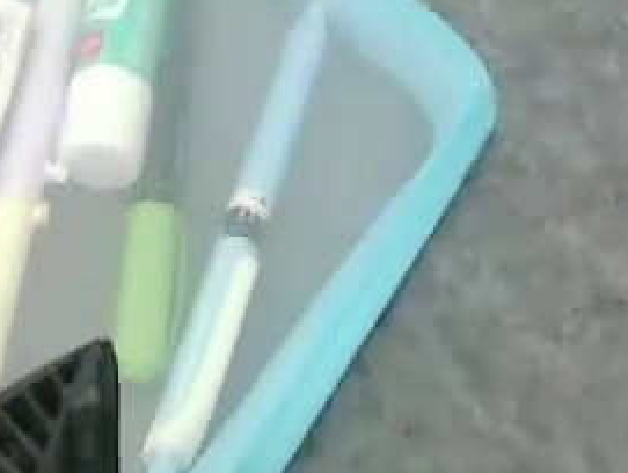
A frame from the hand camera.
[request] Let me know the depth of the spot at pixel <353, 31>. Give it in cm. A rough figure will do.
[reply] approx. 30 centimetres
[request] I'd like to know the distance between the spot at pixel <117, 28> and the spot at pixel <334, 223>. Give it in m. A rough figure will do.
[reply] approx. 0.08 metres
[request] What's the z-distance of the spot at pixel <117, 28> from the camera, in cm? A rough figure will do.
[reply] approx. 26 centimetres
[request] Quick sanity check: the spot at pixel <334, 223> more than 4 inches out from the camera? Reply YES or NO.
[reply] YES
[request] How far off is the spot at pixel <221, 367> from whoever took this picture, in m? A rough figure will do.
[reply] approx. 0.23 metres
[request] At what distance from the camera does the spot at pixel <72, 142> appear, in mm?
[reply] approx. 245 millimetres
